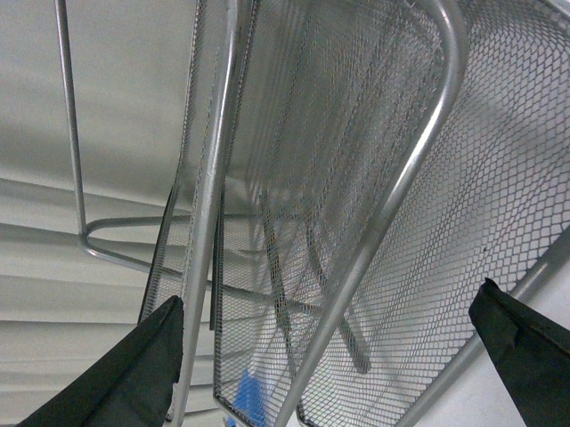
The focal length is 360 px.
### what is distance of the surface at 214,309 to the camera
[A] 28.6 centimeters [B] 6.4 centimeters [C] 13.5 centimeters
A

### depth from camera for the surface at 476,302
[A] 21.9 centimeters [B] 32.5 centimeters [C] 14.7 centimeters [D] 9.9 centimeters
D

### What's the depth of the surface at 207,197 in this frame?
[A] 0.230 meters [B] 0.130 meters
B

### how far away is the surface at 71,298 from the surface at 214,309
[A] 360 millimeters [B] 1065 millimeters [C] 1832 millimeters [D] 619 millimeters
A

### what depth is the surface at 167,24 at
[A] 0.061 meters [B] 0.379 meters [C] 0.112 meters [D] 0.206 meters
B

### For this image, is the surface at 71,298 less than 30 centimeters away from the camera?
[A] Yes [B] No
B

